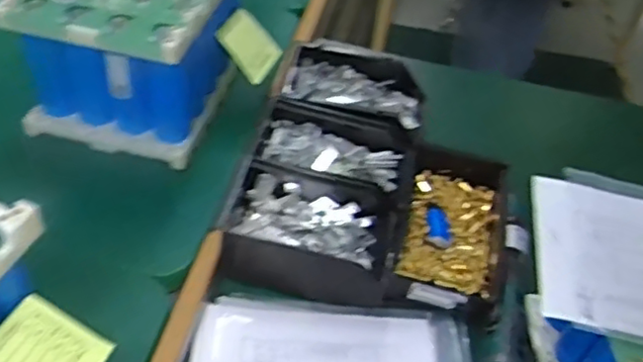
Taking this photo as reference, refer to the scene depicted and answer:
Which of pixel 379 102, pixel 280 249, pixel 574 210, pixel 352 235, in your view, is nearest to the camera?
pixel 574 210

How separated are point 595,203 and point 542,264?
0.311 ft

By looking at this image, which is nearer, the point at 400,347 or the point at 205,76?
the point at 400,347

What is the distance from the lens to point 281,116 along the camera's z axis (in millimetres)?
731

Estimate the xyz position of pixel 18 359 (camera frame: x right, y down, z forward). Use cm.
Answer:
(-19.7, 11.6, 42.0)

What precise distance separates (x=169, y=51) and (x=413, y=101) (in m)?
0.330

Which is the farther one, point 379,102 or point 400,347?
point 379,102

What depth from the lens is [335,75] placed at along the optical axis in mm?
821

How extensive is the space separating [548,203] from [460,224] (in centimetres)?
15.3

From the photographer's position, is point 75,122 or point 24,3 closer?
point 24,3

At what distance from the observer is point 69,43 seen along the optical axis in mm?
586

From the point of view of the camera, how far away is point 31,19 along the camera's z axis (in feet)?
1.938

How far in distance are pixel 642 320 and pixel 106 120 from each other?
0.530 m

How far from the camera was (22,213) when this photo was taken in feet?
1.378

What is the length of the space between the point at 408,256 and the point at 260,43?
1.036 feet

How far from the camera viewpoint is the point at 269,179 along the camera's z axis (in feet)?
2.166

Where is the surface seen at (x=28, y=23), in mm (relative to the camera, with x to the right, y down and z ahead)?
(-268, -144, 589)

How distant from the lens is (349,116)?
29.01 inches

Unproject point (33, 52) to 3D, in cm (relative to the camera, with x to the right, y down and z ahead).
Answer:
(-28.3, -12.6, 63.3)

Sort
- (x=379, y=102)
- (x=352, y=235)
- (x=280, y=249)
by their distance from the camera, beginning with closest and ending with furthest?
(x=280, y=249), (x=352, y=235), (x=379, y=102)

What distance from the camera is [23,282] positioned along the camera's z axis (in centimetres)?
44.3

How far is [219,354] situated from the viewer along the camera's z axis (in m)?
0.571

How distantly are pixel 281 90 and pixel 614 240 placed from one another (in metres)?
0.401
